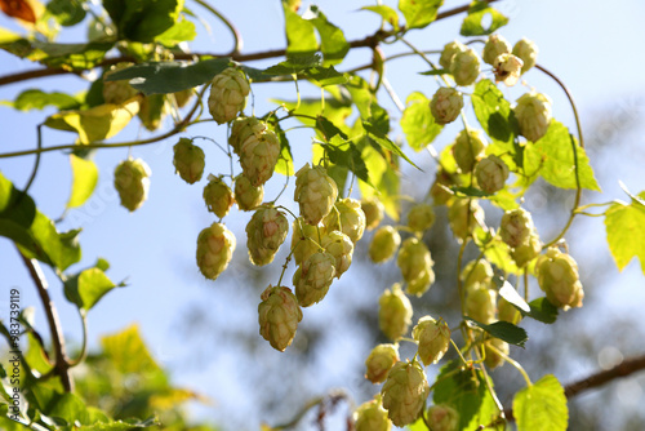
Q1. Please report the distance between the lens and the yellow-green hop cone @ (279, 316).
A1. 549mm.

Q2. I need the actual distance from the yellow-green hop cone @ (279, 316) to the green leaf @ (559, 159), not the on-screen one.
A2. 233mm.

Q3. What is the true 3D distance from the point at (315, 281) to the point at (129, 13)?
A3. 241mm.

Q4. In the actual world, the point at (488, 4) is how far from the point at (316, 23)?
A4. 129mm.

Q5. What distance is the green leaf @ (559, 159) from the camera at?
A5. 680mm.

